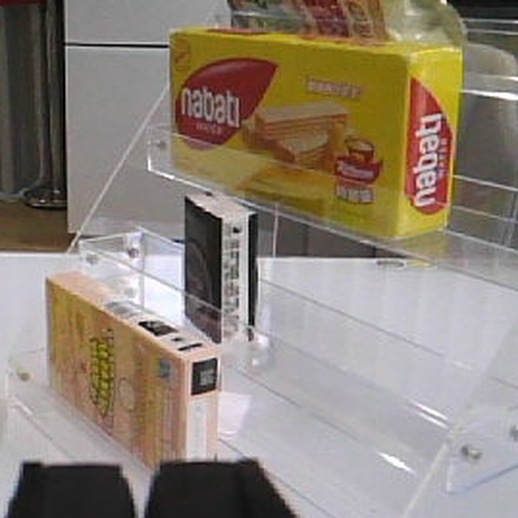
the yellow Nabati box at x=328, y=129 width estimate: 93mm
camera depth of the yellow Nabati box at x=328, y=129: 487mm
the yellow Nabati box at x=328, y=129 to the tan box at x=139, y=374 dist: 162mm
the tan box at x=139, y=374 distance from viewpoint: 513mm
